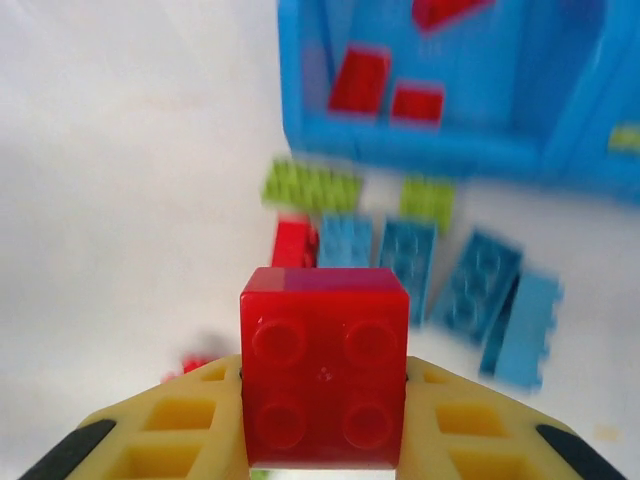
Starting your eye at the small lime green plastic brick near [427, 199] in the image and moving it to the lime green lego near [307, 189], does your gaze move left or right?
Left
First claim: the lime green lego near [307, 189] is not nearer the camera than the red lego near [325, 329]. Second claim: the red lego near [325, 329] is not nearer the camera than the lime green lego near [307, 189]. Which is mistaken, the second claim or the first claim?
The second claim
Would it be a mistake to say the lime green lego near [307, 189] is farther from the camera than the red lego near [325, 329]?
No
To bring the lime green lego near [307, 189] toward the small lime green plastic brick near [427, 199], should the gripper drag it rightward in the image?
Yes
